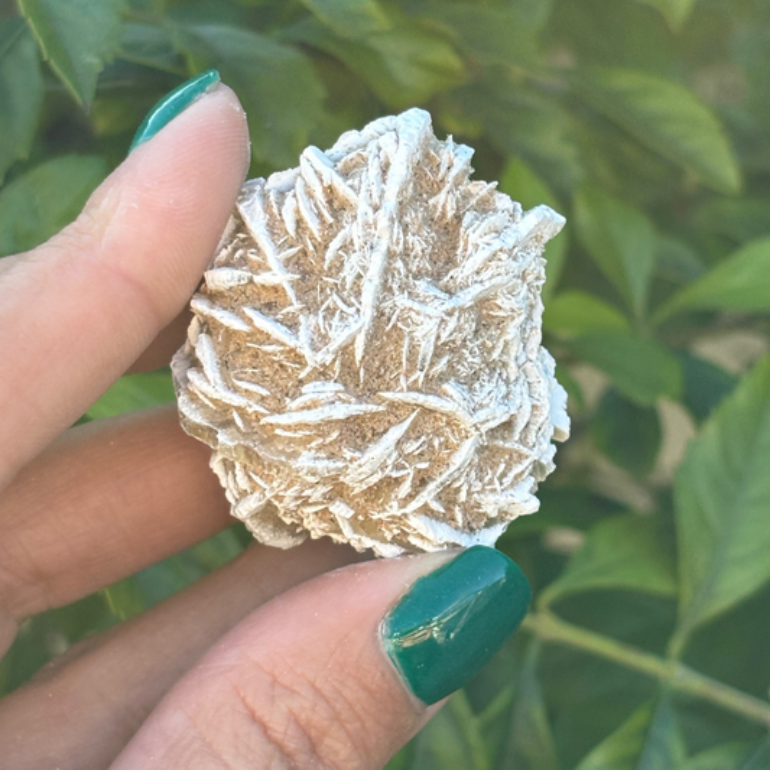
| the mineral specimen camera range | 6.2 inches |
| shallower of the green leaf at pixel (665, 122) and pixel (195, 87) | pixel (195, 87) |
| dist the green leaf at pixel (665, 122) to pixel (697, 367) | 1.7 inches |
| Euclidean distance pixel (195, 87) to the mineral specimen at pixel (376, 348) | 1.6 inches |
